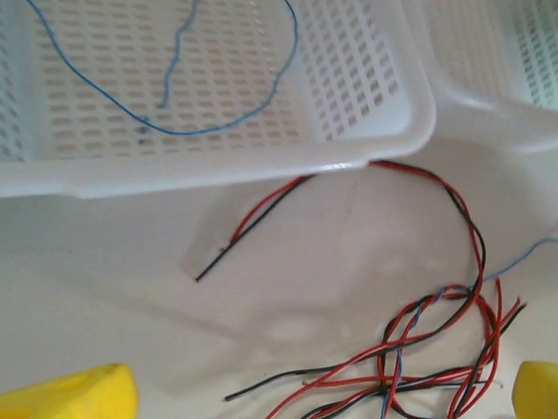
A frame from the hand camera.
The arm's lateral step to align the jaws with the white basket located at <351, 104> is 2.1 cm to the right.
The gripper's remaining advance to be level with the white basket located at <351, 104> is 23.1 cm.
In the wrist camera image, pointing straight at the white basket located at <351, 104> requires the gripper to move up.
